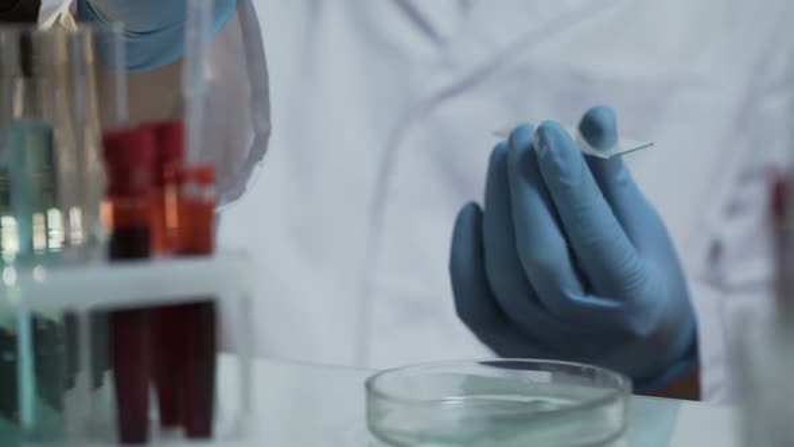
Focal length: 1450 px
How wide does the blue latex glove at column 571, row 261 measure?
A: 107 mm
B: 215 mm
C: 435 mm

A

the red cap at column 129, row 160, width
A: 30 mm
B: 16 mm

B

How far apart, point to point, are the red cap at column 129, row 160 and the test tube at column 168, row 248?
A: 47 mm
B: 32 mm
C: 69 mm
D: 103 mm

B

Tell which is farther away: the test tube at column 168, row 248 or the glove cuff at column 672, row 369.
A: the glove cuff
B: the test tube

A

In this picture, how far from the camera is the blue latex glove at column 571, row 261?
A: 711 mm
B: 365 mm

A

Estimate the actual length of the test tube at column 168, row 248.
A: 281 mm
B: 101 mm
C: 468 mm
D: 169 mm

B

